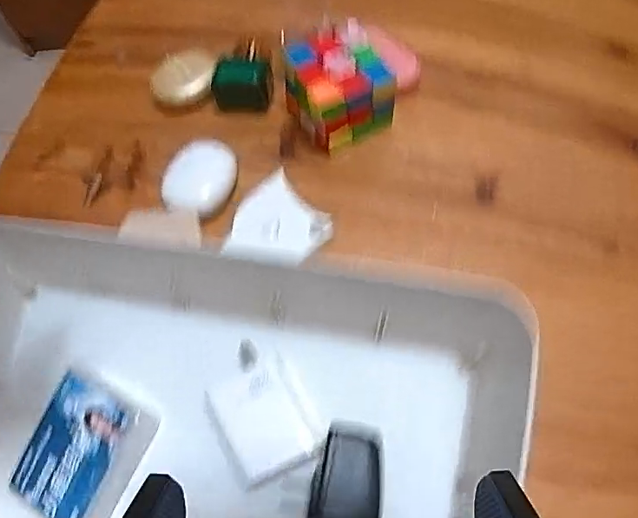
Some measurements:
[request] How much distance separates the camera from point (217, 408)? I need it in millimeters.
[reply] about 266 millimetres
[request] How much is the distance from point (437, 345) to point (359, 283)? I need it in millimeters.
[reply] about 77 millimetres
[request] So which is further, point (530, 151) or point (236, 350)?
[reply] point (530, 151)
